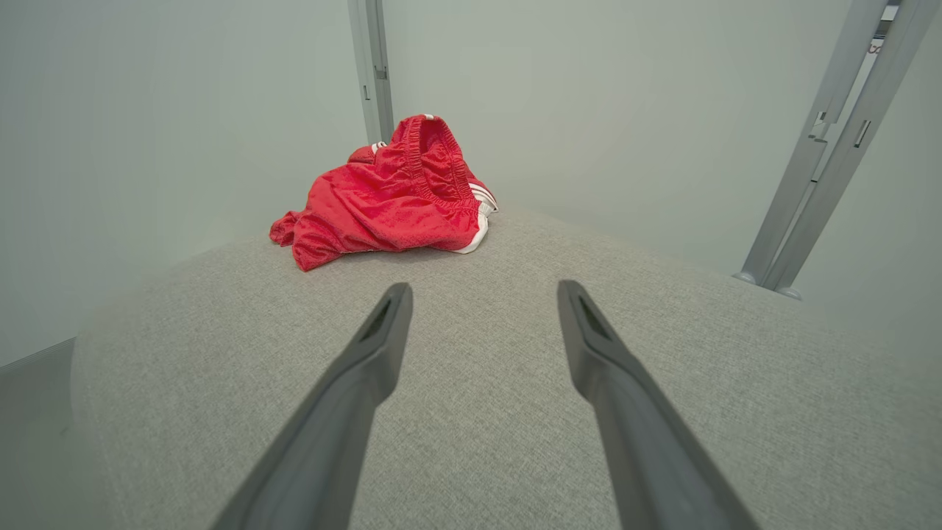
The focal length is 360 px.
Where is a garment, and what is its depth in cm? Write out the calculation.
Location: (403, 199)
Edges: (309, 270), (467, 165)
Apparent span = √((467 − 309)² + (270 − 165)²) = 190 px
Real span ≈ 22.4 cm
Distance from the camera = focal length × real span / apparent span = 360 × 22.4 / 190 = 42.4 cm
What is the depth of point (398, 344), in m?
0.094
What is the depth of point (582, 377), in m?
0.085
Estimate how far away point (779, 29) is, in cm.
46.8
